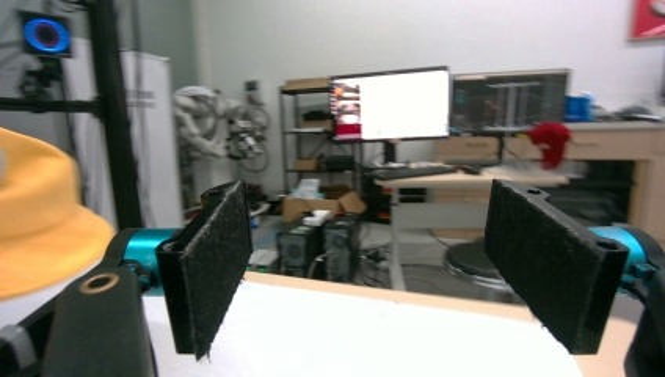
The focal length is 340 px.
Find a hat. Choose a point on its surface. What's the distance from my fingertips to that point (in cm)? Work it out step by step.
Where the fingertips would meet: pixel (359, 208), depth: about 11.2 cm
Hat: pixel (551, 134), depth: about 141.6 cm
Forward = object depth - fingertip depth = 141.6 - 11.2 = 130.4 cm
Right of the fingertips: about 90.6 cm
Down from the fingertips: about -23.1 cm
Straight-line distance = sqrt(forward^2 + right^2 + down^2) = sqrt(130.4^2 + 90.6^2 + (-23.1)^2) = 160.5 cm
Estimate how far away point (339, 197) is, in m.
2.978
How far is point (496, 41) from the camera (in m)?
2.802
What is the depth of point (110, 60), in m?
1.306
